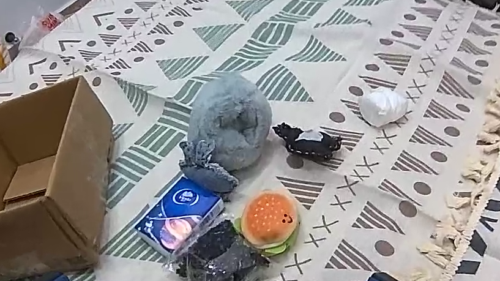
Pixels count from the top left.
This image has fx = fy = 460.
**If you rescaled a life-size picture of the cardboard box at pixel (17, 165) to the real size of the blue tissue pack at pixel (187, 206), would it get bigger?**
no

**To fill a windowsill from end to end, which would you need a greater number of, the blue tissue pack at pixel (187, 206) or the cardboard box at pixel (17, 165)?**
the blue tissue pack

